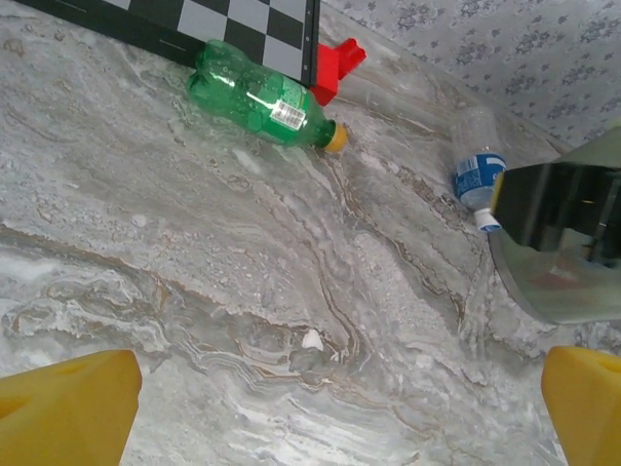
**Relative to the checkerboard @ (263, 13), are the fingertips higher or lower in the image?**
The fingertips are lower in the image.

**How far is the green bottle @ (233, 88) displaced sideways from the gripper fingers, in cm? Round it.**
Roughly 9 cm to the left for the green bottle @ (233, 88).

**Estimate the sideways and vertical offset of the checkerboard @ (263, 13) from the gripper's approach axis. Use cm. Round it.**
To line the gripper up with the checkerboard @ (263, 13) in its own frame, it should move 8 cm to the left and 9 cm up.

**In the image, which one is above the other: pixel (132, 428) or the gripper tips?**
In the image, the gripper tips are above pixel (132, 428).

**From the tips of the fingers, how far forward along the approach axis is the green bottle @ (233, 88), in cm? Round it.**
29 cm more.

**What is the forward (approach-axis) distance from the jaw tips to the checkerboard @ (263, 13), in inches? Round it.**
Roughly 15 in.

